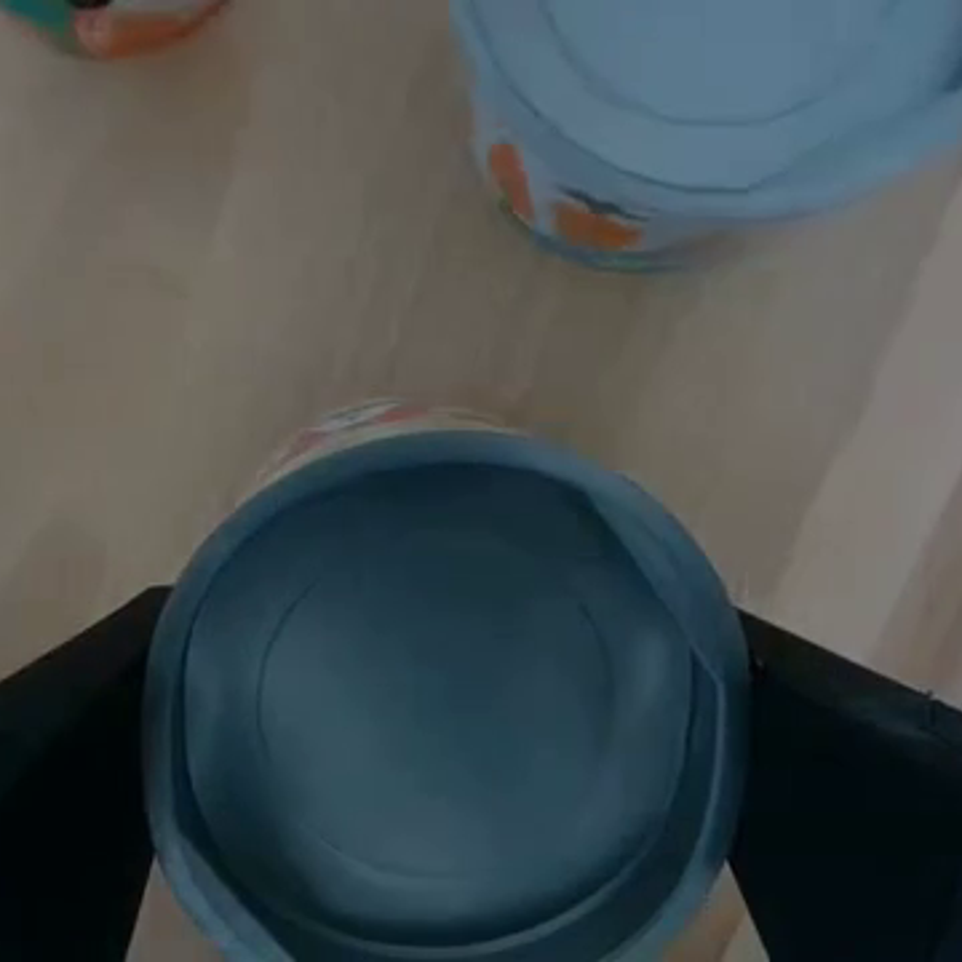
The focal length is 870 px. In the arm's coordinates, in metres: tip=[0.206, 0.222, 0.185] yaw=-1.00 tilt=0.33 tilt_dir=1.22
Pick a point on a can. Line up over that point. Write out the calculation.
Can: pixel (442, 701)
Going straight down, the gripper lands at: (448, 640)
Offset right in the picture ≈ 0.001 m
Offset up in the picture ≈ -0.002 m
Picture right, in the arm's axes = (cos(yaw), sin(yaw)) = (cos(-1.00), sin(-1.00)) = (0.540, -0.841)
Picture up, in the arm's axes = (-sin(yaw), cos(yaw)) = (0.841, 0.540)
Move = offset right * picture right + offset up * picture up = 0.001 * (0.540, -0.841) + (-0.002) * (0.841, 0.540) = (-0.001, -0.002) m
Goal = tip + move = (0.206, 0.222) + (-0.001, -0.002) = (0.205, 0.220) m
Length of the move = sqrt((-0.001)^2 + (-0.002)^2) = 0.002 m
Lined up to begin with (within 0.02 m)? 0.002 < 0.02, so yes
